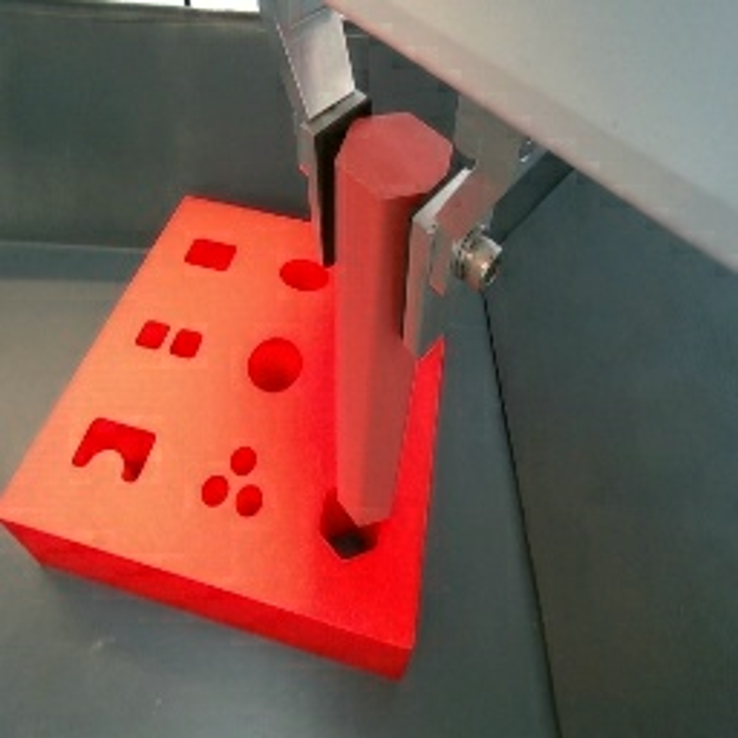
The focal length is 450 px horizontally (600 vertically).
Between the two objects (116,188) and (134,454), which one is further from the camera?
(116,188)

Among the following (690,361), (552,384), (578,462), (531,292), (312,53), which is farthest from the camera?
(531,292)

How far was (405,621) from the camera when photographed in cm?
22.4

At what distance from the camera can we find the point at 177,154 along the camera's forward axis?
1.265 ft

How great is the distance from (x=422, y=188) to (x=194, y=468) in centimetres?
19.5

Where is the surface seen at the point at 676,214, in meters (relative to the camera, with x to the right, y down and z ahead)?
(0.046, -0.017, 0.064)

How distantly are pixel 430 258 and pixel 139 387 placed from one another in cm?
23.1

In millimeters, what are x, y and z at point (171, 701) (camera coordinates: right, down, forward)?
(-104, 137, 244)

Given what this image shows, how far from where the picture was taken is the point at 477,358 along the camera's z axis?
0.378 m

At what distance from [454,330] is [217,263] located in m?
0.203

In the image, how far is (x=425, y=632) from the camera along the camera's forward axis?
10.60 inches

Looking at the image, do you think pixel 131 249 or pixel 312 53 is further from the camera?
pixel 131 249

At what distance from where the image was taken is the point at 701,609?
21.4 centimetres

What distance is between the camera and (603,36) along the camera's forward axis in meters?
0.061

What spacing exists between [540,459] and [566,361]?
0.057m

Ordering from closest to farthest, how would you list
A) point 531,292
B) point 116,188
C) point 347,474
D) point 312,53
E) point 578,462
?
point 312,53
point 347,474
point 578,462
point 531,292
point 116,188

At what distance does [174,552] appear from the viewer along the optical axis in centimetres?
23.4

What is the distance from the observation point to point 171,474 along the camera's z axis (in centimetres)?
25.6

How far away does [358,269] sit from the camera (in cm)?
13.7

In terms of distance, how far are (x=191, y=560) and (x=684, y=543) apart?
0.254 meters

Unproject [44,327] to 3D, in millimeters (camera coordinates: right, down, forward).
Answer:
(-263, -26, 371)

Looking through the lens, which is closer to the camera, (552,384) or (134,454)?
(134,454)
